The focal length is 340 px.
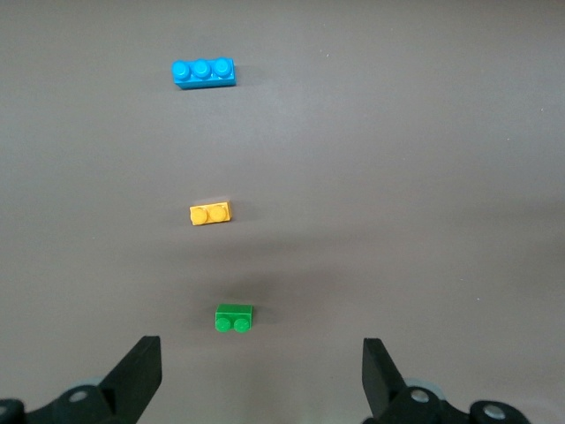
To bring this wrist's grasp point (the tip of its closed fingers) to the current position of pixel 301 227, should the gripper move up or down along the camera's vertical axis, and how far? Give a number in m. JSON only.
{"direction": "up", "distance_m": 0.041}

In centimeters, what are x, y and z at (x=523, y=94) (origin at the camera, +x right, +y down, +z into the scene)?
(42.6, -21.6, 60.5)

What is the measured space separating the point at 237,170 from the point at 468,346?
567mm

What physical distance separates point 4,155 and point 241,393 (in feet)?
1.965

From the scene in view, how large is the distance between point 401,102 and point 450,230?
0.828ft

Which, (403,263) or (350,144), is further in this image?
(403,263)

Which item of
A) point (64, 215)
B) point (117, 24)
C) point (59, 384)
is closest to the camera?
point (117, 24)

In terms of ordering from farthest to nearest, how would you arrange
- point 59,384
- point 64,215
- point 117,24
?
1. point 59,384
2. point 64,215
3. point 117,24

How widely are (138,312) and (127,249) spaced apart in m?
0.119

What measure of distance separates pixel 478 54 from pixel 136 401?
70.0 cm

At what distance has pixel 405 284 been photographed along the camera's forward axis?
0.647 meters

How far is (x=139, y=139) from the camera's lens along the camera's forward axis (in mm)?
579

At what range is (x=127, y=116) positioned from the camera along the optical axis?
57.2cm

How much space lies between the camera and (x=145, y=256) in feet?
2.005

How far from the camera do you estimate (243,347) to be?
2.128 feet

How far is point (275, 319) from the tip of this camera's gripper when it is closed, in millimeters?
497

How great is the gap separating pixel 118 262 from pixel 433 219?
22.79 inches

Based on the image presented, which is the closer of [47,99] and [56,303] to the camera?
[47,99]

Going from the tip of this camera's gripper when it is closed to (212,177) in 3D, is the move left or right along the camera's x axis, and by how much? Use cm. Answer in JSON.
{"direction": "left", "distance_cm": 11.7}

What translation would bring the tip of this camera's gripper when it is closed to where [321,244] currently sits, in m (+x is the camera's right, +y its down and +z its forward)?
(0.077, -0.010, 0.462)

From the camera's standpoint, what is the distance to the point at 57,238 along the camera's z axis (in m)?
0.597

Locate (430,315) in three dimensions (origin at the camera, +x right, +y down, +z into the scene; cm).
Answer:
(28.1, 19.4, 66.0)

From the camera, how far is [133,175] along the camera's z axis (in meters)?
0.588

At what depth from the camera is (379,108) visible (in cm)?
59.4

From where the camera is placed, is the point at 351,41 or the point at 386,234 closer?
the point at 351,41

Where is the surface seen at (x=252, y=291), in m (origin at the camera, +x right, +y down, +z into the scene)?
(-0.060, 0.141, 0.633)

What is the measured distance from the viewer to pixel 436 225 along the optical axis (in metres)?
0.633
